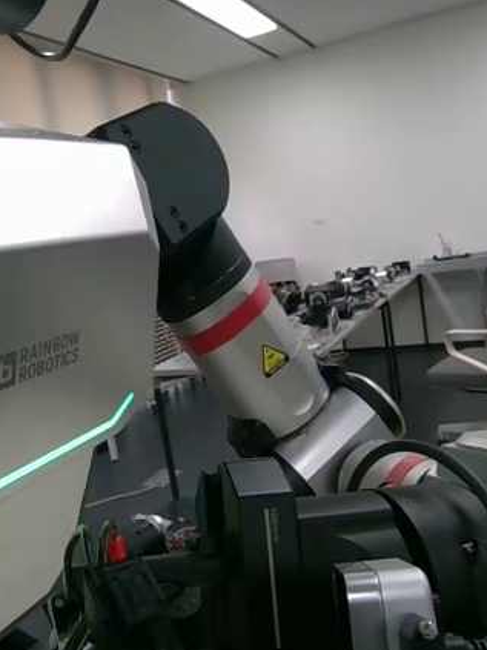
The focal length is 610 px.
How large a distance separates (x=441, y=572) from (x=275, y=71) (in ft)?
17.748

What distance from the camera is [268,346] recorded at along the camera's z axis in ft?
1.596

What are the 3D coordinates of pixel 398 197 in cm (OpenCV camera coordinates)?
(124.9, -103.0, 484.4)

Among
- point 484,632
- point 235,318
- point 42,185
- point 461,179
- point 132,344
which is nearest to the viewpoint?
point 484,632

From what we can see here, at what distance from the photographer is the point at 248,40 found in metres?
4.608

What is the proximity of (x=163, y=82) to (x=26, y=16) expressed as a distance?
18.531 ft

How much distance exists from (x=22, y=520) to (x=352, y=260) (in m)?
4.935

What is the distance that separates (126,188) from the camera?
317 millimetres

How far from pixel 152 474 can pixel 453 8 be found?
13.047 feet

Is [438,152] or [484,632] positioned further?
[438,152]

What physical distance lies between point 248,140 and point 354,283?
2.060 meters

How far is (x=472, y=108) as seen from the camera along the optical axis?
4.506 meters

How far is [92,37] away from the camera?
13.722 ft

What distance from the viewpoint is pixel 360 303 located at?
3.508 metres

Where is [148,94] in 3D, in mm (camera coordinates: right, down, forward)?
(-842, -2041, 5311)

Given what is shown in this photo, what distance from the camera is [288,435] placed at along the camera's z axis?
1.664ft

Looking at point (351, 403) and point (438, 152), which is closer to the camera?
point (351, 403)

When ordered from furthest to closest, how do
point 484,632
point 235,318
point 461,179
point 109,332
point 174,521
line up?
point 461,179 > point 174,521 > point 235,318 > point 109,332 > point 484,632

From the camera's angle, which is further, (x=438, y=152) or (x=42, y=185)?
(x=438, y=152)

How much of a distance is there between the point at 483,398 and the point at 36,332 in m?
3.651

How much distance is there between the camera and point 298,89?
507.1 centimetres

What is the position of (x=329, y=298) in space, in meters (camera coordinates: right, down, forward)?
(0.479, -0.147, 3.371)

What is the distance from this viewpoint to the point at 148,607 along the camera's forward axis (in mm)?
209
